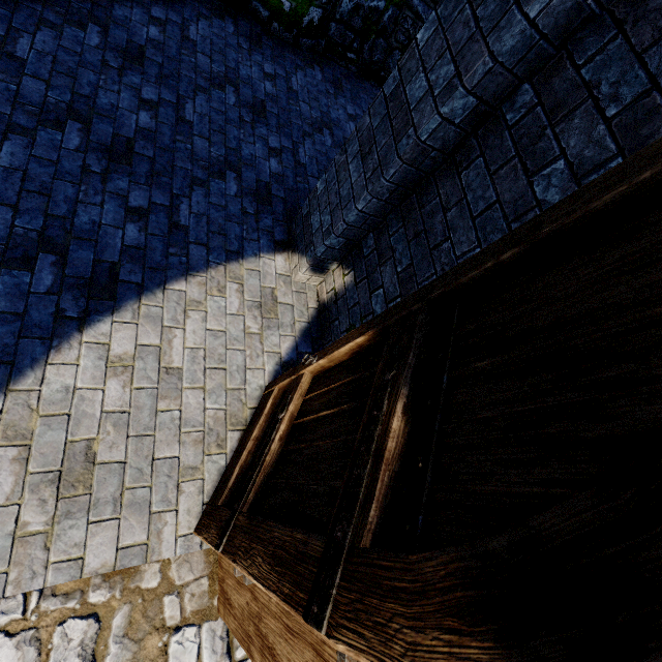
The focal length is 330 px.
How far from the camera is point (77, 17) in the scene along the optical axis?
3643 millimetres

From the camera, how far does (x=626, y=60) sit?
1519 millimetres

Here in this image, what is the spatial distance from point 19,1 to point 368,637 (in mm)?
5810

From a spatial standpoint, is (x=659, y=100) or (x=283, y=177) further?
(x=283, y=177)

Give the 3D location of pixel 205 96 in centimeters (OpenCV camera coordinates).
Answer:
(-159, -296, 419)

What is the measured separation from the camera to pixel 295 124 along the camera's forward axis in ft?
16.1

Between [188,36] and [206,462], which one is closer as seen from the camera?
[206,462]

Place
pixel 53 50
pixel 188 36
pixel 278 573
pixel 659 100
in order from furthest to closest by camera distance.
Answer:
pixel 188 36 > pixel 53 50 > pixel 659 100 > pixel 278 573

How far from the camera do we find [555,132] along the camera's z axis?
5.77ft

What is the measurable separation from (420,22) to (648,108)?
626 cm

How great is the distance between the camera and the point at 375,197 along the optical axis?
2.71m

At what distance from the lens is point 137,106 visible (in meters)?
3.63

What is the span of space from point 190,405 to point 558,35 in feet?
11.3

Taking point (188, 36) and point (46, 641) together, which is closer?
point (46, 641)

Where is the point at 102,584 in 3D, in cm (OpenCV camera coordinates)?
(-153, 171, 223)

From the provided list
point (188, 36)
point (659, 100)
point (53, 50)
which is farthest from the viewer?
point (188, 36)

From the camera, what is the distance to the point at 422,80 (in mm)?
2242

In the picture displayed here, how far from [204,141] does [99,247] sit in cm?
190

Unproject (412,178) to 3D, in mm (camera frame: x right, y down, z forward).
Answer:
(628, -1179, 2559)

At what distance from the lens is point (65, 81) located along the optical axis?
332 cm

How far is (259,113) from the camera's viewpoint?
4.58m

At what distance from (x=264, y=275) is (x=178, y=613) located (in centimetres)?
298

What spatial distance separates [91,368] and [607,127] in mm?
3574
